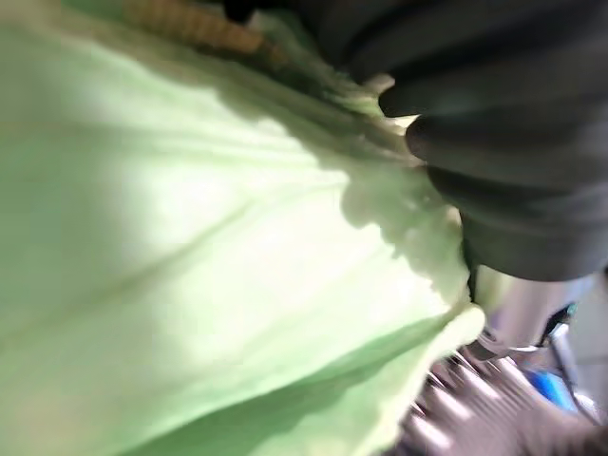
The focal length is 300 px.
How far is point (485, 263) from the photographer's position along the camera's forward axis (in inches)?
3.59

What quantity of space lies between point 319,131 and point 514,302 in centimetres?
8.2

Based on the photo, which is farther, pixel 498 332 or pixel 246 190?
pixel 498 332

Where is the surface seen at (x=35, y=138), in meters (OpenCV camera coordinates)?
(-0.051, -0.020, 0.055)

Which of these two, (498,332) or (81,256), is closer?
(81,256)

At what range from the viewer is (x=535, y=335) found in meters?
0.10

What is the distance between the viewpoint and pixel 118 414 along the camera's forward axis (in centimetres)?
5.6

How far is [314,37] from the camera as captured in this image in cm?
6.4

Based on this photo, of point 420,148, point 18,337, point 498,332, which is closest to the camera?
point 18,337

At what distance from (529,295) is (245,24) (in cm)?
10.7

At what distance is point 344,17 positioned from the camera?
5.9cm

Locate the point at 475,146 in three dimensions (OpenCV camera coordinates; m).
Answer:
(0.035, -0.021, 0.063)

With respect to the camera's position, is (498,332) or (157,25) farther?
(498,332)

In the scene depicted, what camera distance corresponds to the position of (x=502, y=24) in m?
0.05

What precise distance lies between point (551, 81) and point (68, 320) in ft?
0.41

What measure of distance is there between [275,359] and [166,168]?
49 millimetres

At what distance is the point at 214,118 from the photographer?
0.07 metres

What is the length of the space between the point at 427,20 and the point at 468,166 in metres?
0.03

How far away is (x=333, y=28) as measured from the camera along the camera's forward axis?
6.0 centimetres

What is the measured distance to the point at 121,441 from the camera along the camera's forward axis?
2.19 inches

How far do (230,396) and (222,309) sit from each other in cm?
2.0

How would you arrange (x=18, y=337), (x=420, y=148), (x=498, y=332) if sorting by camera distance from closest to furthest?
(x=18, y=337) → (x=420, y=148) → (x=498, y=332)

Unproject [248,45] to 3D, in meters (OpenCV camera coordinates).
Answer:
(-0.014, -0.046, 0.069)
